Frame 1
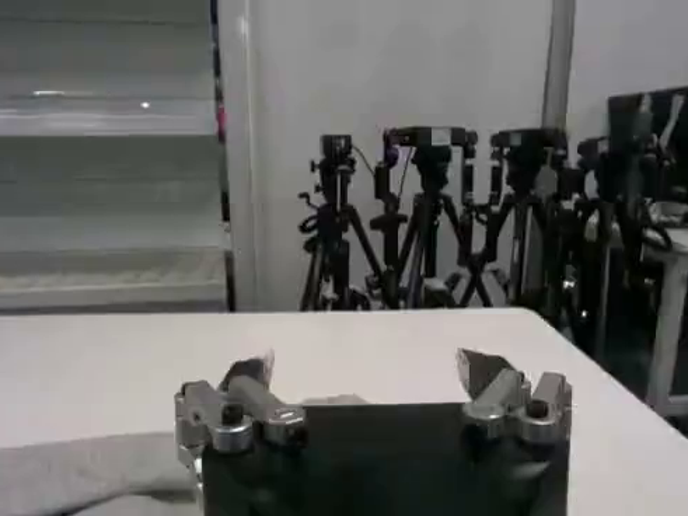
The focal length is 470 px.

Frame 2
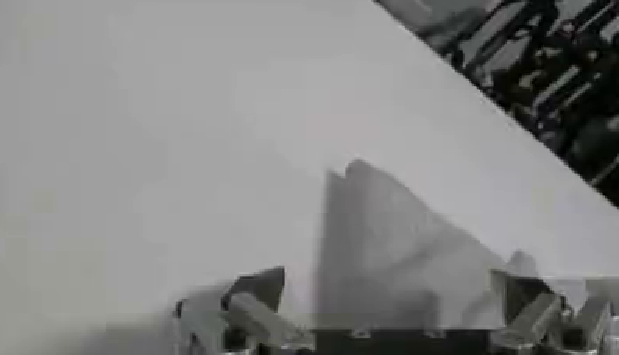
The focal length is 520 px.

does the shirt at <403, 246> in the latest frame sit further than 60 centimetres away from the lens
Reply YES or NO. NO.
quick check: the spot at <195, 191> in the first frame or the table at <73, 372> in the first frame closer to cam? The table at <73, 372> in the first frame.
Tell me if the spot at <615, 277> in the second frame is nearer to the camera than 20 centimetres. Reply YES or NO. NO.
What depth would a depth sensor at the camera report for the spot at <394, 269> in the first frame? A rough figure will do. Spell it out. One hundred twenty-four centimetres.
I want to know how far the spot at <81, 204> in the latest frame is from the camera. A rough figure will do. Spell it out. Nineteen centimetres.
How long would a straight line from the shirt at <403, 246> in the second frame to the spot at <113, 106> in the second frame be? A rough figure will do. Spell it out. Eighteen centimetres.
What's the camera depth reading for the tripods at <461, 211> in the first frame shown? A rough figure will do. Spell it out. One hundred thirty-six centimetres.
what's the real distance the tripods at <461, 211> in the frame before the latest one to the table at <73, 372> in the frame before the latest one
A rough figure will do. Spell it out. One hundred ten centimetres.
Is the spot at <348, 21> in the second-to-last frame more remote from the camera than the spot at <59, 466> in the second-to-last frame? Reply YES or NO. YES.
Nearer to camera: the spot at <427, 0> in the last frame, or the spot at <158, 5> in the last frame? The spot at <158, 5> in the last frame.
